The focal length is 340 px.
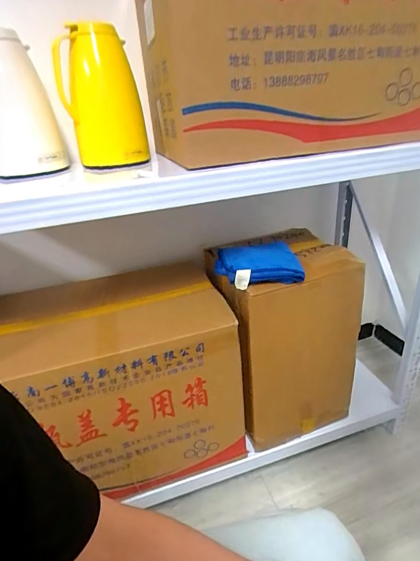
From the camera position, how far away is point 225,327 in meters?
0.737

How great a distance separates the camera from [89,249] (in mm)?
993

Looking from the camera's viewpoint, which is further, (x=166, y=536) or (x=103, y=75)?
(x=103, y=75)

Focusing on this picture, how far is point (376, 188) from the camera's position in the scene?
1.154 metres

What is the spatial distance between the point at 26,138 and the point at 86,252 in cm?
34.5

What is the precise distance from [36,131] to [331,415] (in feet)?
3.419

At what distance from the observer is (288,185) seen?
635mm

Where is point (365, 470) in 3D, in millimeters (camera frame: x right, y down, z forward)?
(473, 576, 1037)

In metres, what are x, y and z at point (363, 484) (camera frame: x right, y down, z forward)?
(0.452, 0.600, 1.008)

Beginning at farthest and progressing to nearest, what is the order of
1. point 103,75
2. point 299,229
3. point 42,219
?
point 299,229 > point 103,75 > point 42,219

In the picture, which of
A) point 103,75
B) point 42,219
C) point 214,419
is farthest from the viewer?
point 214,419

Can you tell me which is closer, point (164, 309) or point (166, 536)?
point (166, 536)

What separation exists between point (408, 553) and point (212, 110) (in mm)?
1122

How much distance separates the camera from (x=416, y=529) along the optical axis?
896 millimetres

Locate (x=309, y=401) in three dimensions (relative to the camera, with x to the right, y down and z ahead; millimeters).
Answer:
(274, 332, 942)

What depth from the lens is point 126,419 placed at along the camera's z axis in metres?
0.768

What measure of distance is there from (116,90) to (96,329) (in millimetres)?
523

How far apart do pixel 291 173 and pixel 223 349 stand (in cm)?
39.9

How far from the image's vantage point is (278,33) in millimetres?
558

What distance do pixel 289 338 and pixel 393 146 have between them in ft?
1.583

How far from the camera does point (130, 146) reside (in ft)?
2.466

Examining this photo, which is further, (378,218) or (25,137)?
(378,218)

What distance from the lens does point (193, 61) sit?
1.910 feet
